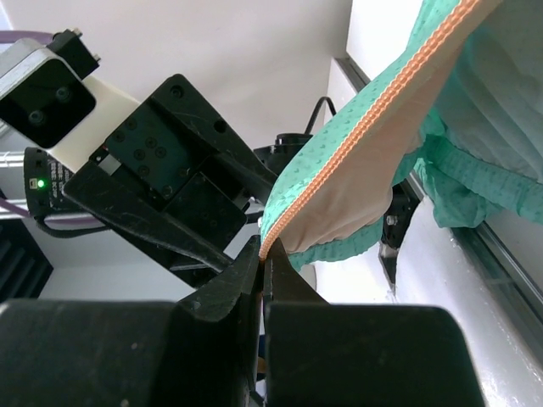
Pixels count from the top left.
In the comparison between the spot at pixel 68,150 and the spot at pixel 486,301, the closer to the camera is the spot at pixel 68,150.
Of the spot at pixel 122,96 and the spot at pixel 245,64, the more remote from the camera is the spot at pixel 245,64.
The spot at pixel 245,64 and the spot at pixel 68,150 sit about 47.7 centimeters from each other.
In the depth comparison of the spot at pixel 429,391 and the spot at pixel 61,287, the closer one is the spot at pixel 429,391.
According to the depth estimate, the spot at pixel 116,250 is 309.9 centimeters from the camera.
